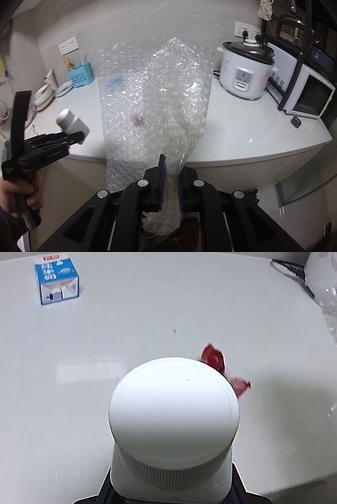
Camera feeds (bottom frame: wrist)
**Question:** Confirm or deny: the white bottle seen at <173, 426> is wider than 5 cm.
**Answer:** no

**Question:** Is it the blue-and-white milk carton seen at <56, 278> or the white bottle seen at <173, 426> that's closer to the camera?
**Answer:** Should be the white bottle.

